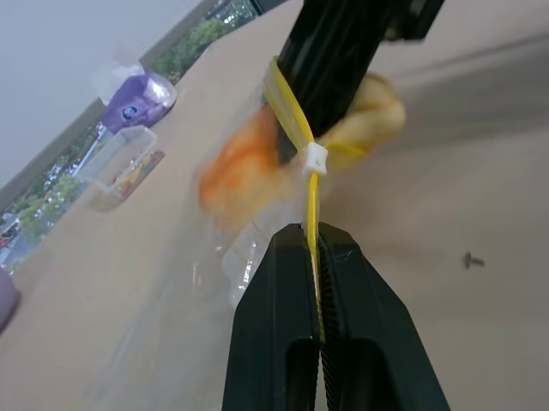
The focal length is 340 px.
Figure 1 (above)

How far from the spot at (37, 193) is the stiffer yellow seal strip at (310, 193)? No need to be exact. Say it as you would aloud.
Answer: Seventy-six centimetres
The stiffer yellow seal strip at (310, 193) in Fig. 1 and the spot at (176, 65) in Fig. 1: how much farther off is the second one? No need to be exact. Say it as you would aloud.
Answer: Seventy-nine centimetres
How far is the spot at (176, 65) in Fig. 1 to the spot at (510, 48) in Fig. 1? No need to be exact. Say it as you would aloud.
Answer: Eighty-five centimetres
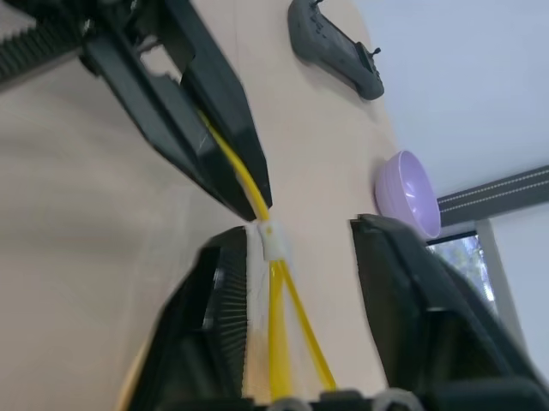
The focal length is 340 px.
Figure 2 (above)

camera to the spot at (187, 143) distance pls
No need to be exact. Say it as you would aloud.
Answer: Nine centimetres
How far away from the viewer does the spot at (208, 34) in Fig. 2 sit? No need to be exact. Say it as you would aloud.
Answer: Ten centimetres
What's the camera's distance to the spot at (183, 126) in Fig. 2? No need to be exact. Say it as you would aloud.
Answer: Nine centimetres
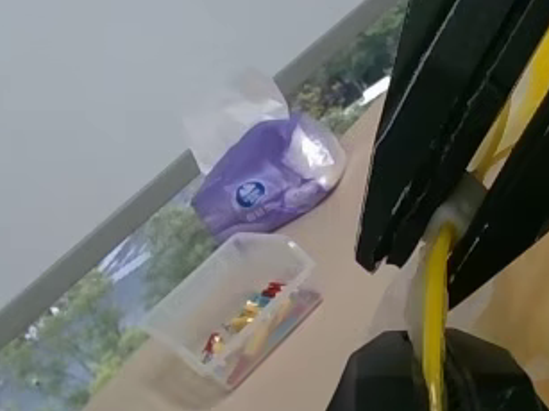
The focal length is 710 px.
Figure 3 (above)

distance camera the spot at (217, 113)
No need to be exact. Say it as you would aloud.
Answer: Sixty-one centimetres
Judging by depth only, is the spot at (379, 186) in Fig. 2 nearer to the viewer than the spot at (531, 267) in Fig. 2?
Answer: Yep
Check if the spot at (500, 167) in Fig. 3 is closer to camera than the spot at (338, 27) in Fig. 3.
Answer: Yep
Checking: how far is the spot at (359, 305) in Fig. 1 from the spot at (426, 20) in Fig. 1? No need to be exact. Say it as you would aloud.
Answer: Ten centimetres
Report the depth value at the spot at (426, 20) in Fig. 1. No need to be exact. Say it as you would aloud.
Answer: Eleven centimetres
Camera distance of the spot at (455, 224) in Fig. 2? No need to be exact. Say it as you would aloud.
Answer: Sixty-eight centimetres
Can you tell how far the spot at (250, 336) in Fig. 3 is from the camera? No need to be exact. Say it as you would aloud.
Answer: Forty centimetres
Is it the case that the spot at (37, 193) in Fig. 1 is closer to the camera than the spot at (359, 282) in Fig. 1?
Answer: Nope
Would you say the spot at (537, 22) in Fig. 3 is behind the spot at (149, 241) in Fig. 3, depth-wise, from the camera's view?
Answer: Nope
